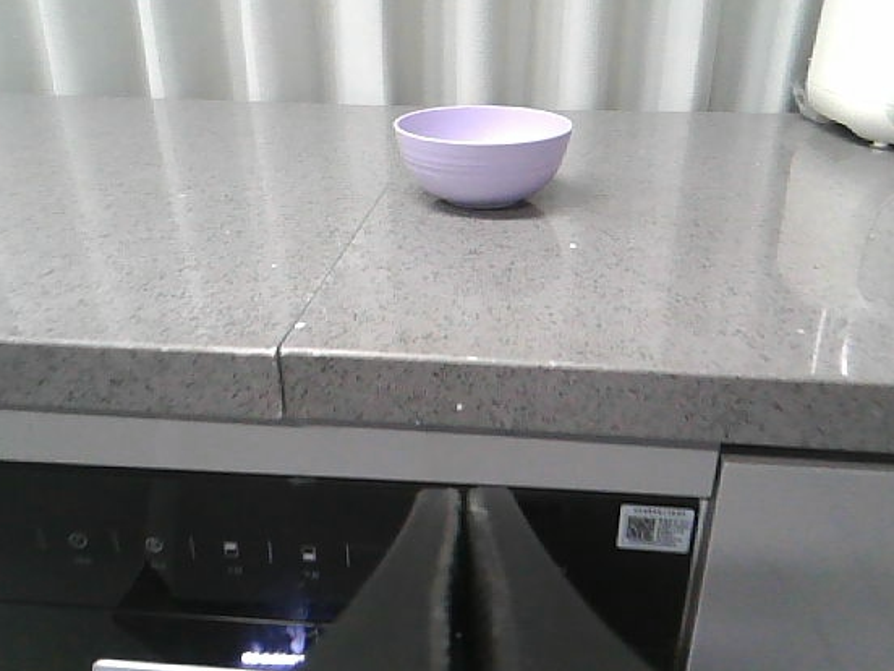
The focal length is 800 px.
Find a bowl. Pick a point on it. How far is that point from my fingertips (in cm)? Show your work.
Where the fingertips would meet: pixel (467, 547), depth ≈ 12.0 cm
Bowl: pixel (475, 154), depth ≈ 54.3 cm
Forward = object depth − fingertip depth = 54.3 − 12.0 = 42.3 cm
Right of the fingertips ≈ 0.5 cm
Down from the fingertips ≈ -16.0 cm
Distance = √(forward² + right² + down²) = √(42.3² + 0.5² + (-16.0)²) = 45.2 cm
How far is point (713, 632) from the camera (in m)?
0.469
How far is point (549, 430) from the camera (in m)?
0.402
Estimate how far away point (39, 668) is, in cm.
54.2
